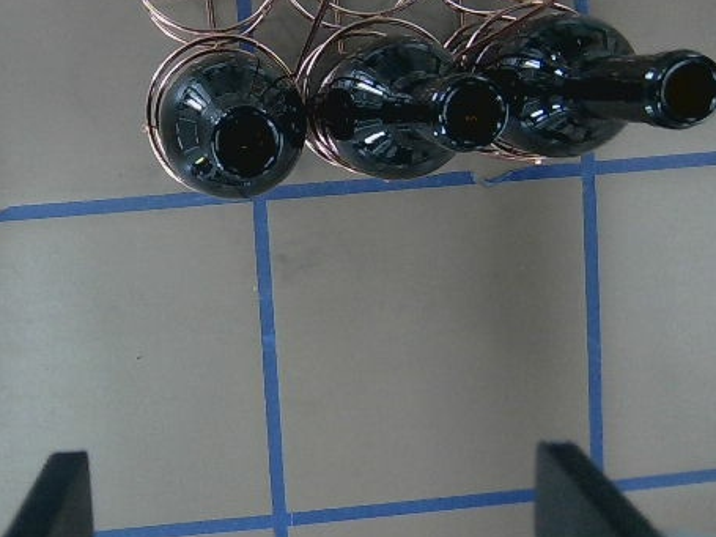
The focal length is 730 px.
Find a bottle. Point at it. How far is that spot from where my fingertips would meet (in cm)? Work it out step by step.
Where the fingertips would meet: pixel (308, 462), depth ≈ 16.0 cm
Bottle: pixel (573, 82), depth ≈ 32.5 cm
Forward = object depth − fingertip depth = 32.5 − 16.0 = 16.5 cm
Right of the fingertips ≈ 13.0 cm
Down from the fingertips ≈ -10.8 cm
Total distance = √(forward² + right² + down²) = √(16.5² + 13.0² + (-10.8)²) = 23.6 cm
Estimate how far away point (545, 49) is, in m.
0.35
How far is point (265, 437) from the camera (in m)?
0.53
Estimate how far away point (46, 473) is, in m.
0.13
